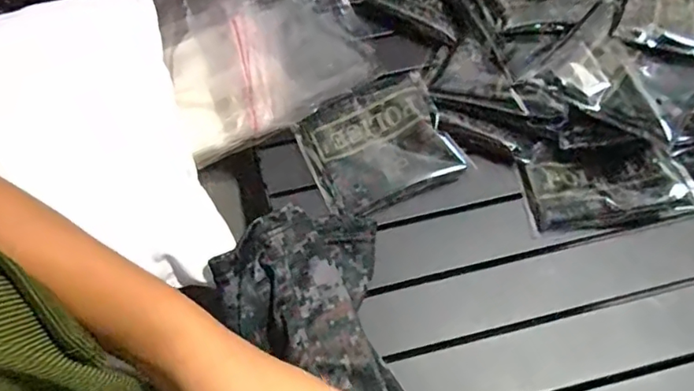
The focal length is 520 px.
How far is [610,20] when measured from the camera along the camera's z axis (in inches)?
19.93

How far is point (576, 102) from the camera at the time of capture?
1.556ft

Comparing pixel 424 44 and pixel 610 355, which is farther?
pixel 424 44

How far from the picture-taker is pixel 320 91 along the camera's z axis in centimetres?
52.4

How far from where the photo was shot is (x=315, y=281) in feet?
1.436

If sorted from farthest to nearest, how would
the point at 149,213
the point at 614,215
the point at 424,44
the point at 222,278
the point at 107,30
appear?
the point at 149,213, the point at 424,44, the point at 107,30, the point at 614,215, the point at 222,278

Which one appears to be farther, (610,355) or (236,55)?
(236,55)

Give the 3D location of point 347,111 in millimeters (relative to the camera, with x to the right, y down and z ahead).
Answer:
(0, -84, 524)

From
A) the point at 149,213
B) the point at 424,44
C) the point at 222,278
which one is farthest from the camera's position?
the point at 149,213

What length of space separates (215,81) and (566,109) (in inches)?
13.44

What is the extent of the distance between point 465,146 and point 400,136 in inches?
2.66

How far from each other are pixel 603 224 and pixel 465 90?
17.4cm

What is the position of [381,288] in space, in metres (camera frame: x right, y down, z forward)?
(0.030, 0.081, 0.455)

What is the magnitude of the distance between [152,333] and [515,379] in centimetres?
30.5

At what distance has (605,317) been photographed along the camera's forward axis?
440 millimetres

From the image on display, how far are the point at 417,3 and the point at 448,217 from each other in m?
0.258

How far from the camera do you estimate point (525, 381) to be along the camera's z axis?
419 mm

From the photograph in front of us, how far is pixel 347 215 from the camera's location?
0.483 m

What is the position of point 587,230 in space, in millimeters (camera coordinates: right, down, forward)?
(215, 32, 475)

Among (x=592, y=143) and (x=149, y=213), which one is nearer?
(x=592, y=143)

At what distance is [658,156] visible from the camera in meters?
0.481

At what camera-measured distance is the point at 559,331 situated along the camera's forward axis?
43.6cm

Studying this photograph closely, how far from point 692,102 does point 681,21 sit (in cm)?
8.5
